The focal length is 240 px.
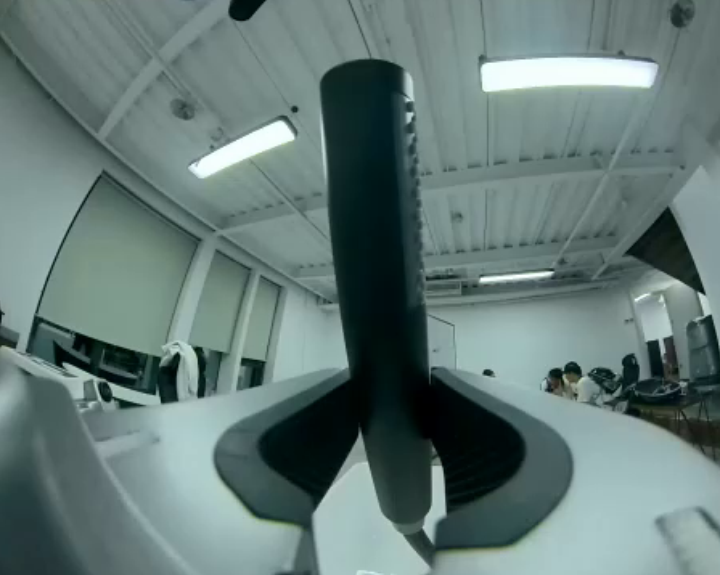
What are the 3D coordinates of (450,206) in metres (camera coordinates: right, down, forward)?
(1.011, -0.906, 2.500)

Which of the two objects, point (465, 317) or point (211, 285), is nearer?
point (211, 285)

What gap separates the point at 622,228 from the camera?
85.55 inches

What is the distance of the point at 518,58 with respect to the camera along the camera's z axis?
75.9cm

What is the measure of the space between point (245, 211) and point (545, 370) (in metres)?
5.514

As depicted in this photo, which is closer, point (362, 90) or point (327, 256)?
point (362, 90)

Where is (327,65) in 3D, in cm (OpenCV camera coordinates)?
(-27.7, -147.1, 125.1)

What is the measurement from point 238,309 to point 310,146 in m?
2.985

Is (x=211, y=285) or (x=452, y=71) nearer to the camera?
(x=452, y=71)

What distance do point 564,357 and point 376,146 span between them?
5212 mm

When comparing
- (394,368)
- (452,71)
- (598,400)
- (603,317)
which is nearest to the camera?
(394,368)

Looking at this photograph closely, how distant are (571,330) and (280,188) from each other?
5293 mm

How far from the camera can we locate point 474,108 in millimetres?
1375

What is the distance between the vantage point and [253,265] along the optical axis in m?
4.144

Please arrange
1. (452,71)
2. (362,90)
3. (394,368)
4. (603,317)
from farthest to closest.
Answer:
(603,317) > (452,71) > (394,368) > (362,90)

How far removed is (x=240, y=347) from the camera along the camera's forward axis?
3.740m

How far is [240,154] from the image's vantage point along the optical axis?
1672mm

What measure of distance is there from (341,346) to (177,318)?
10.916 ft

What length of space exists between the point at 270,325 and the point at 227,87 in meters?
3.954

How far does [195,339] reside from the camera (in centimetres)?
321.2

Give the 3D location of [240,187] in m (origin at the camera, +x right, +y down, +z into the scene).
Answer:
(-1.432, -1.130, 2.612)

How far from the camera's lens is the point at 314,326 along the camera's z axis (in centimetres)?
552.4

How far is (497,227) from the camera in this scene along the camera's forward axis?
2725 millimetres
